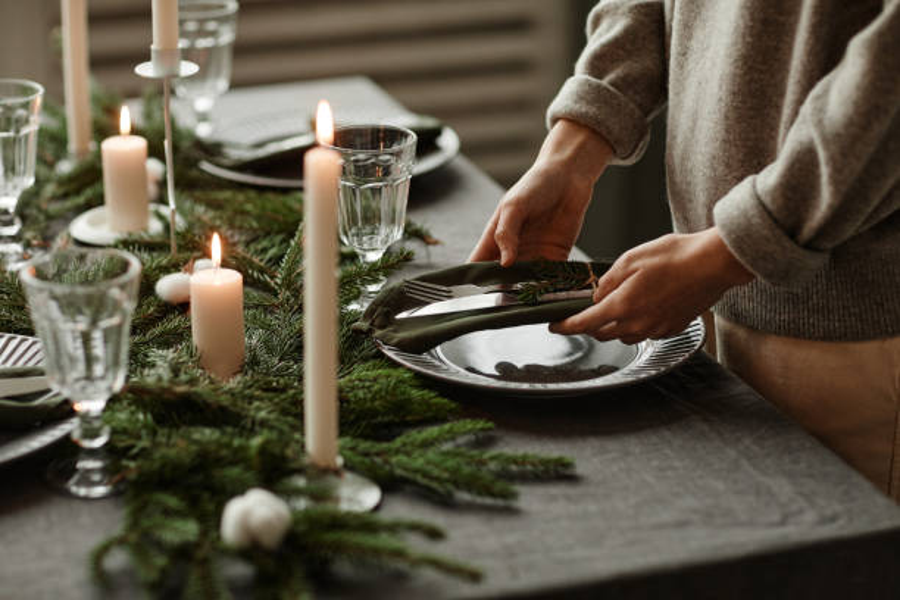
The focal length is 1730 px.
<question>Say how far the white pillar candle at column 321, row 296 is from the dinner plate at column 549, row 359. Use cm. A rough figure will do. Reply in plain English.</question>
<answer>From the white pillar candle at column 321, row 296 to the dinner plate at column 549, row 359 it is 35 cm.</answer>
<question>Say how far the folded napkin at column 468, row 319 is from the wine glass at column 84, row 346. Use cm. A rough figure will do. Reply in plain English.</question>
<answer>From the folded napkin at column 468, row 319 to the wine glass at column 84, row 346 it is 35 cm.</answer>
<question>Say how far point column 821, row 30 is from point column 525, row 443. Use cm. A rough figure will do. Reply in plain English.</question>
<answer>From point column 821, row 30 to point column 525, row 443 it is 42 cm.</answer>
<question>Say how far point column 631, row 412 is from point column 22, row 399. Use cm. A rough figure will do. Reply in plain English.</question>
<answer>From point column 631, row 412 to point column 22, row 399 it is 47 cm.</answer>
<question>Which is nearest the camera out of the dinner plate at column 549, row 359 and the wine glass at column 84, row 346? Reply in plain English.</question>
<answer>When the dinner plate at column 549, row 359 and the wine glass at column 84, row 346 are compared by distance to the camera, the closer is the wine glass.</answer>
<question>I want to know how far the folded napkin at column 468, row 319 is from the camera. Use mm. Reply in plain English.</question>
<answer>The depth of the folded napkin at column 468, row 319 is 1420 mm.</answer>
